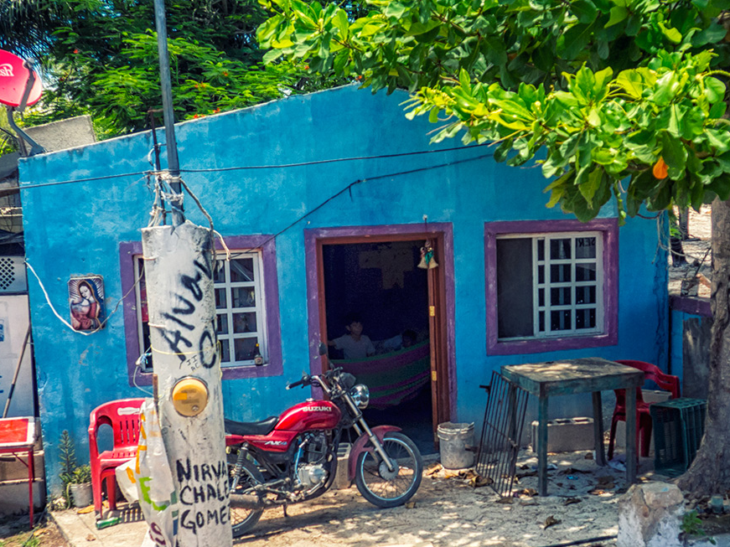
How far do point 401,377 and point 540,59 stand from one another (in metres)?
5.35

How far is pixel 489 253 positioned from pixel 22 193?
175 inches

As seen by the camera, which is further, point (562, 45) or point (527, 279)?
point (527, 279)

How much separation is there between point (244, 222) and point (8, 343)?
8.96ft

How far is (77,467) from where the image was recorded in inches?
331

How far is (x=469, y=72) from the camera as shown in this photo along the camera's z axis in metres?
6.54

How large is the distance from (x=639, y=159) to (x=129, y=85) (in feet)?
39.7

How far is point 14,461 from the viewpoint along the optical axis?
8.48 metres

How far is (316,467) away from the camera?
7.48 meters

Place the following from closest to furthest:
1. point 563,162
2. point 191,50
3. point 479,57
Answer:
point 563,162, point 479,57, point 191,50

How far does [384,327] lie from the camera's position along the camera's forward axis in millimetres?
13667

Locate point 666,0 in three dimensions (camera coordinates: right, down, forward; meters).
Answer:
(1.77, -1.60, 5.06)

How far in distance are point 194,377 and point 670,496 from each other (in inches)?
126

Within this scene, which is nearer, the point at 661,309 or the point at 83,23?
the point at 661,309

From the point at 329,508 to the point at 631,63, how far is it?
4.73 metres

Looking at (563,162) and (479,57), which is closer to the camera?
(563,162)

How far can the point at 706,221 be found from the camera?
25.8 metres

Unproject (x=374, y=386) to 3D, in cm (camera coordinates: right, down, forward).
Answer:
(12, 133, 1025)

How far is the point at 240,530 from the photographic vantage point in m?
7.35

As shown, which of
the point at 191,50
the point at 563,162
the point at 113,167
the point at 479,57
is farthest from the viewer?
the point at 191,50

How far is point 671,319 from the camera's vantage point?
9631 mm

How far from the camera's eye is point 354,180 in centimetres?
887

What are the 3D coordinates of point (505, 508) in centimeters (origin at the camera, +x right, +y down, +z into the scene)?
(125, 208, 757)
